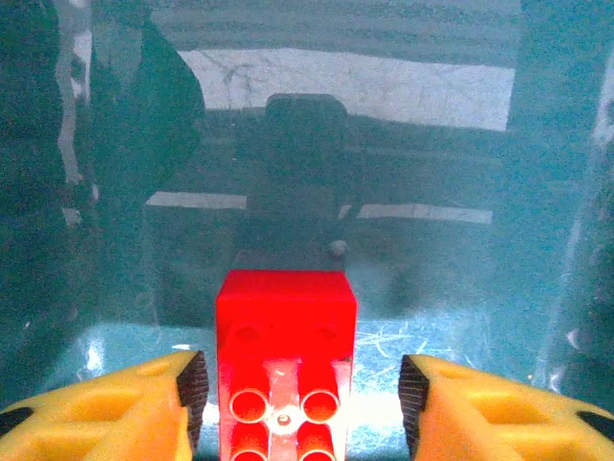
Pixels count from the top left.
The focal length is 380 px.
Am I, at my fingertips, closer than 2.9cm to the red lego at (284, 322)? Yes
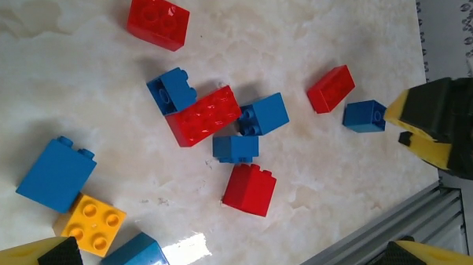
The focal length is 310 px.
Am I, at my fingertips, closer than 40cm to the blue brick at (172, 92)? Yes
